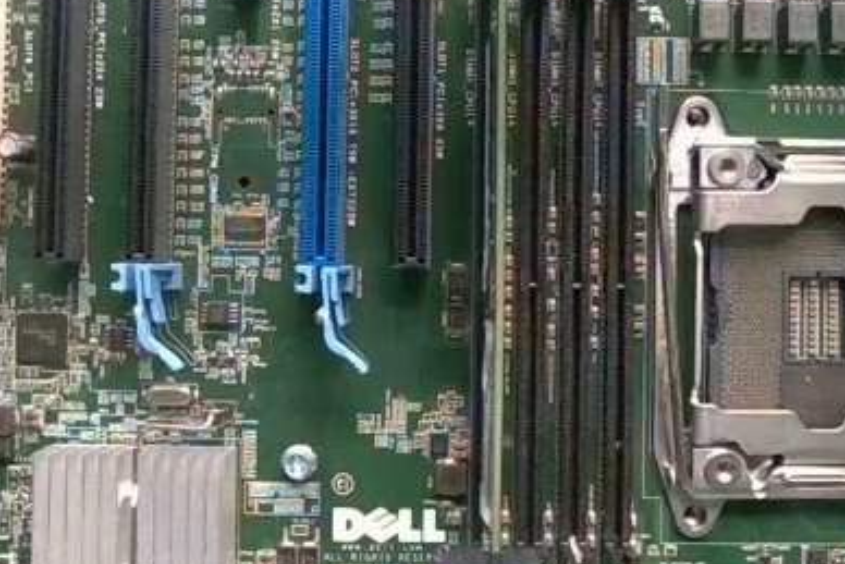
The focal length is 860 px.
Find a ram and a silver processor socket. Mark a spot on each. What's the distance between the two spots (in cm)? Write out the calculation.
Ram: at (497, 268), depth: about 19.8 cm
Silver processor socket: at (822, 314), depth: about 20.3 cm
Difference across the image: about 7.8 cm
Depth difference = 20.3 - 19.8 = 0.5 cm
Total distance = sqrt(difference across the image^2 + depth difference^2) = sqrt(7.8^2 + 0.5^2) = 7.8 cm
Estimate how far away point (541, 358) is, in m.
0.201
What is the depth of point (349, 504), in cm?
20.3
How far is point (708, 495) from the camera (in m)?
0.197
